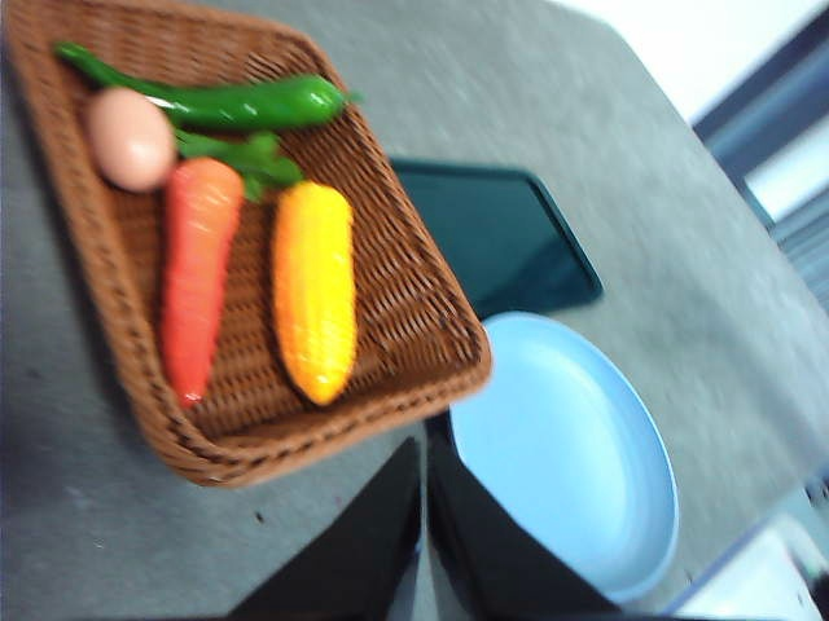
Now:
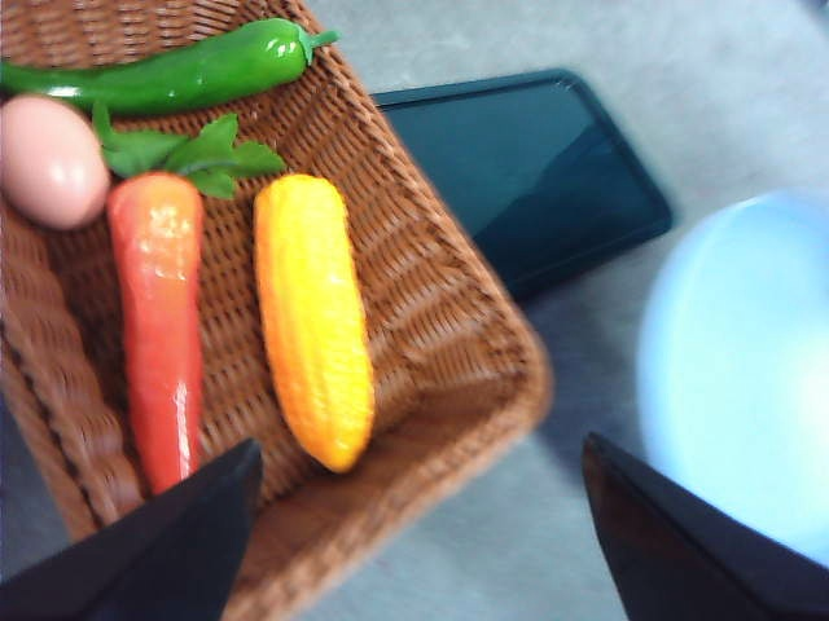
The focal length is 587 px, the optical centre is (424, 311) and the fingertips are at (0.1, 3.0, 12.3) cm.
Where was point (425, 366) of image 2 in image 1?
[396, 352]
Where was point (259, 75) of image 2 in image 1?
[297, 114]
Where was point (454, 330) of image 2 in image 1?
[424, 322]
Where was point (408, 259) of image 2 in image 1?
[394, 265]
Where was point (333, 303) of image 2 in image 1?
[334, 273]
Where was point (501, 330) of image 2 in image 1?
[463, 322]
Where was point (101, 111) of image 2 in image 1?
[172, 116]
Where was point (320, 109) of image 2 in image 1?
[340, 149]
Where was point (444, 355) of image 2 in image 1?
[414, 343]
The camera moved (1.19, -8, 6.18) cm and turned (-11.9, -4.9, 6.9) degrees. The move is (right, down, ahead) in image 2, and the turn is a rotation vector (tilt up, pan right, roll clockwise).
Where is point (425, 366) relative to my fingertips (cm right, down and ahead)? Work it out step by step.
In image 1: (396, 352)
Lens distortion: small
With the camera's turn undone = (396, 352) rotated by (11.9, 4.9, -6.9) degrees = (444, 230)
Parallax in y = 230 - 366 = -136 px
Pixels from centre = 230 - 311 = -81 px
Depth = (focal length × move down - pixels from centre × move ahead) / parallax = (587 × (-8) - (-81) × 6.18) / (-136) = (-4696 - (-500.58)) / (-136) = -4195.42 / (-136) = 30.8 cm
Right of the camera = (x - centre x) × depth / focal length = (425 - 424) × 30.8 / 587 = 0.1 cm
Down from the camera = (y - centre y) × depth / focal length = (366 - 311) × 30.8 / 587 = 2.9 cm
From the fingertips = (right, down, depth) - fingertips = (0.1, 2.9, 30.8) - (0.1, 3.0, 12.3) = (0.0, -0.1, 18.5) cm
If I closed now, would that point be between the fingertips? no
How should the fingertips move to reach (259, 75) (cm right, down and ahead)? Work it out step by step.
In image 1: (297, 114)
Lens distortion: small
With the camera's turn undone = (297, 114) rotated by (11.9, 4.9, -6.9) degrees = (307, -13)
Parallax in y = -13 - 75 = -88 px
Pixels from centre = -13 - 311 = -324 px
Depth = (focal length × move down - pixels from centre × move ahead) / parallax = (587 × (-8) - (-324) × 6.18) / (-88) = (-4696 - (-2002.32)) / (-88) = -2693.68 / (-88) = 30.6 cm
Right of the camera = (x - centre x) × depth / focal length = (259 - 424) × 30.6 / 587 = -8.6 cm
Down from the camera = (y - centre y) × depth / focal length = (75 - 311) × 30.6 / 587 = -12.3 cm
From the fingertips = (right, down, depth) - fingertips = (-8.6, -12.3, 30.6) - (0.1, 3.0, 12.3) = (-8.7, -15.3, 18.3) cm
If I closed now, would that point be between the fingertips? no
